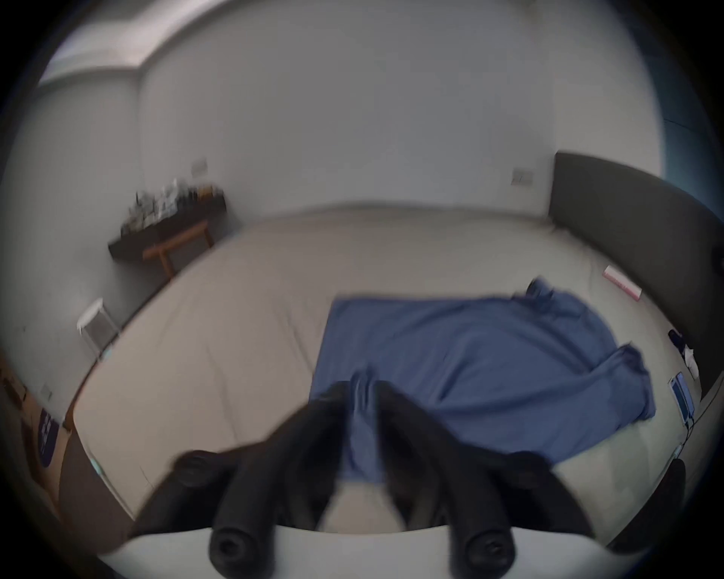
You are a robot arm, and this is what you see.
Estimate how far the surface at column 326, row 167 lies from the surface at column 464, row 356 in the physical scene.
Approx. 1.213 m.
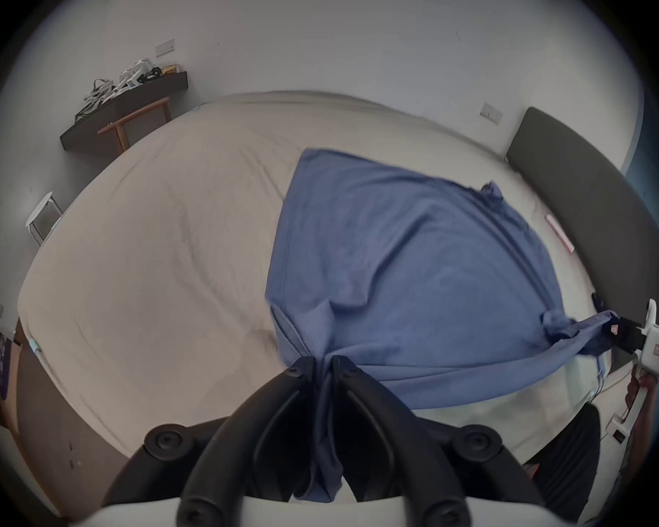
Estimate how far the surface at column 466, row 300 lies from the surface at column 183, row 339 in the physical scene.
Approx. 0.346 m.
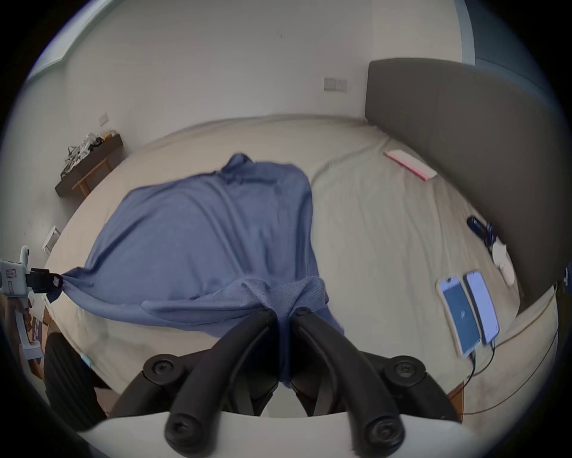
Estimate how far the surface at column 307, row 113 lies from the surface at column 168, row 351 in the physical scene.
Approx. 1.457 m.
